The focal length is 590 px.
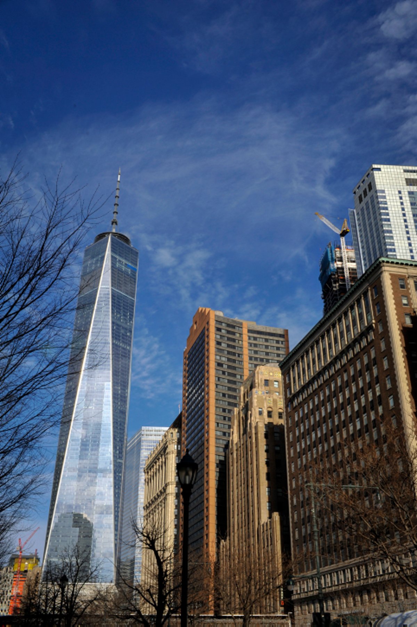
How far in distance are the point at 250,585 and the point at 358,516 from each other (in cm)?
3579

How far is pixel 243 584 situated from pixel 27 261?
7184 centimetres

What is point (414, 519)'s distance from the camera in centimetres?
4597

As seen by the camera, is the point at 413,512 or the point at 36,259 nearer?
the point at 36,259

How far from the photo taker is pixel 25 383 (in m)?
15.7

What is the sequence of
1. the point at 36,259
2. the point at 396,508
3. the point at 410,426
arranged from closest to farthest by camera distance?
the point at 36,259
the point at 396,508
the point at 410,426

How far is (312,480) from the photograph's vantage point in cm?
4825

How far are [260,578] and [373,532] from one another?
168 ft

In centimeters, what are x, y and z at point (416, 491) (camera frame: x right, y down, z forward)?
(1358, 1158, 3828)

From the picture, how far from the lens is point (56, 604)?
74000mm

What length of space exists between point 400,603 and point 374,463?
45.2 m

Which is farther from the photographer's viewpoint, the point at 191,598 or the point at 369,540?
the point at 191,598

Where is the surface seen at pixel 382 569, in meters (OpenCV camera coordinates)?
(22.63, 33.31, 76.44)

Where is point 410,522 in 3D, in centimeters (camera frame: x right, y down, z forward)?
(1076, 1115, 3134)

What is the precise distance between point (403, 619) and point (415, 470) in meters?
8.71

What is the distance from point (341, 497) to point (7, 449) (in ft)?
71.7

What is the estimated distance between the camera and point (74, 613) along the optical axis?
173 ft

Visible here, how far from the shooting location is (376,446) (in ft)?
233

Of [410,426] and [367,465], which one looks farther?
[410,426]

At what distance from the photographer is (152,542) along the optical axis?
31500 millimetres

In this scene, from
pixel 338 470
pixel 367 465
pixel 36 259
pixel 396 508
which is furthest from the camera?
pixel 338 470

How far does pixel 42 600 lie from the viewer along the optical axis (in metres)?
72.4

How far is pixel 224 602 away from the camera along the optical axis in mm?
74938
